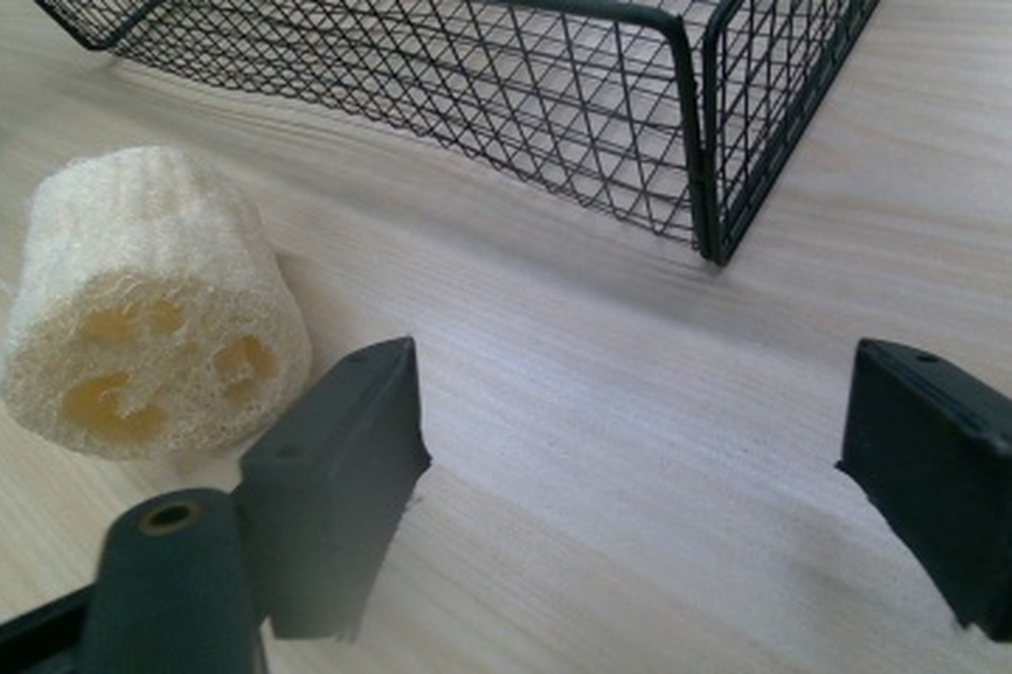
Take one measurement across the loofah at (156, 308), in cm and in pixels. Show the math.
Physical size ~ 9.2 cm
Edges: (156, 147), (156, 456)
Apparent size = 456 - 147 = 309 px
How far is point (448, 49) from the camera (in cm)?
25.7
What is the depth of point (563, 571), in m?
0.144
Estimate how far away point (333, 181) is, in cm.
23.4
